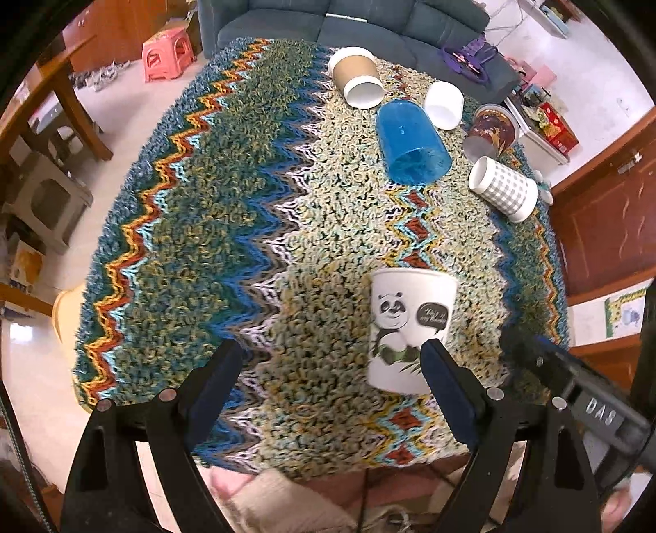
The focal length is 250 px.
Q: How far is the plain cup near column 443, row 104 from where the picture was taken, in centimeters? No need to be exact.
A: 27
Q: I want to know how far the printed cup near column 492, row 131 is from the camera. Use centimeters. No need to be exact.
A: 26
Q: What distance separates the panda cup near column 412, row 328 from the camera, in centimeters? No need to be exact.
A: 15
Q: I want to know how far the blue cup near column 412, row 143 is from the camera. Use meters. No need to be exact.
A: 0.21
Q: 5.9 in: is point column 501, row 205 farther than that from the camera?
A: yes
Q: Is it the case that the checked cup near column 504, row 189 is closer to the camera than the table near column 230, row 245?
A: no
